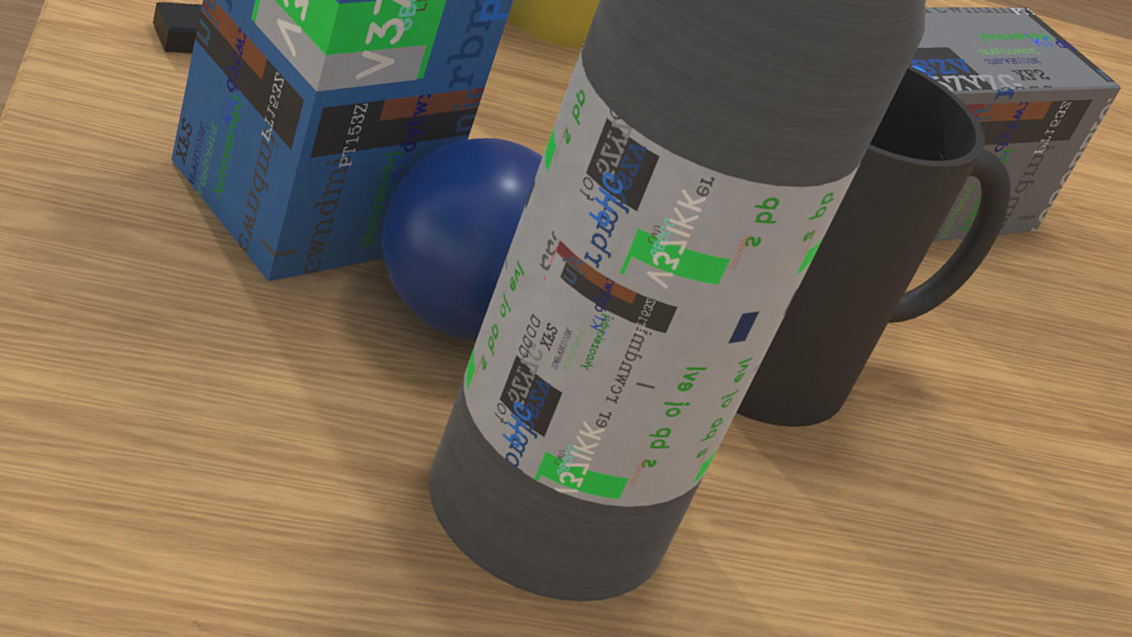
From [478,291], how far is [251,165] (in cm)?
8.9

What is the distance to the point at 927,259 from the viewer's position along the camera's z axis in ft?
2.27

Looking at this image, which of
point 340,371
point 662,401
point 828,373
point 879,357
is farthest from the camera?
point 879,357

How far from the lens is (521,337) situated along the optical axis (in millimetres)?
439

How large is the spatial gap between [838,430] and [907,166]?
0.372ft

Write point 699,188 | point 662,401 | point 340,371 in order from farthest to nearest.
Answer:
point 340,371
point 662,401
point 699,188

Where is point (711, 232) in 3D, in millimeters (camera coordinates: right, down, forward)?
(35, -21, 399)

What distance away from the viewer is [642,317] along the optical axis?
0.42m

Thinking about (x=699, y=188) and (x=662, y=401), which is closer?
(x=699, y=188)

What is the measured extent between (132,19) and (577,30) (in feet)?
0.64

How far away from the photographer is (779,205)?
1.304ft

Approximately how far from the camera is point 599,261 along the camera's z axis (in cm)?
41.3

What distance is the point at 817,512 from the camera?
21.41 inches

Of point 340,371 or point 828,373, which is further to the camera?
point 828,373

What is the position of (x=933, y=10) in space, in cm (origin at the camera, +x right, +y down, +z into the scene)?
(15.4, -12.9, 69.7)

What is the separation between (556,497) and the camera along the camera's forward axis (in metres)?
0.45

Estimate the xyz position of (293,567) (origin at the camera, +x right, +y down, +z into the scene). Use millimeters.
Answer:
(-75, 68, 457)

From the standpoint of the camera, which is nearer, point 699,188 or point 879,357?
point 699,188

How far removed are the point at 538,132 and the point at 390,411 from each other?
0.20 meters

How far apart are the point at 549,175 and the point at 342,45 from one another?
107mm

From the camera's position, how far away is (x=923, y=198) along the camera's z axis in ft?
1.70

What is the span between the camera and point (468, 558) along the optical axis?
48.0cm

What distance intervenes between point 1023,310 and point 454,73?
0.28 metres
